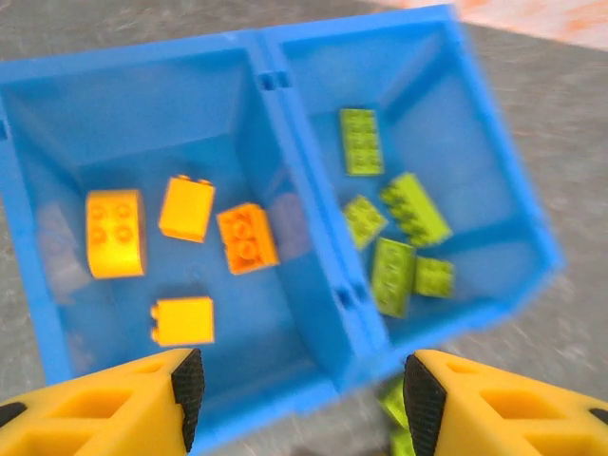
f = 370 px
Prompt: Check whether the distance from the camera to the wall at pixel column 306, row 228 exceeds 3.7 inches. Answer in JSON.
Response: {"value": true}

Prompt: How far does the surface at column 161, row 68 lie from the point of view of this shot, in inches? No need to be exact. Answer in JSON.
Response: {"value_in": 9}

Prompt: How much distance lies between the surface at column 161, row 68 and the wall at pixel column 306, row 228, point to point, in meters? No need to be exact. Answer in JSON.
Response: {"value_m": 0.13}

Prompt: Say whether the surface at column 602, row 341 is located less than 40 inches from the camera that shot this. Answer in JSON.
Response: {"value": true}

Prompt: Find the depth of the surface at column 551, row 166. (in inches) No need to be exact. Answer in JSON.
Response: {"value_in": 16}

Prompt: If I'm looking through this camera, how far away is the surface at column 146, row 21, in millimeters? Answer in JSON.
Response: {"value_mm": 334}

